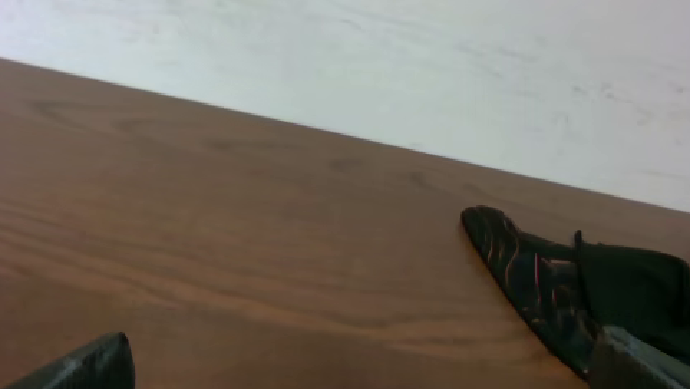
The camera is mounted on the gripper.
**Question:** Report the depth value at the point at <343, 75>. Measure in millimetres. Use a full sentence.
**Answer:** Looking through the camera, the point at <343, 75> is about 580 millimetres away.

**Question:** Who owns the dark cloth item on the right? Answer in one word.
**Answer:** Unknown

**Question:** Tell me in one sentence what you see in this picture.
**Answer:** A dark cloth item with some lighter and reddish markings lies at the right on a brown wood-grain surface, with a whitish surface beyond it and the dark tips of my gripper at the bottom corners.

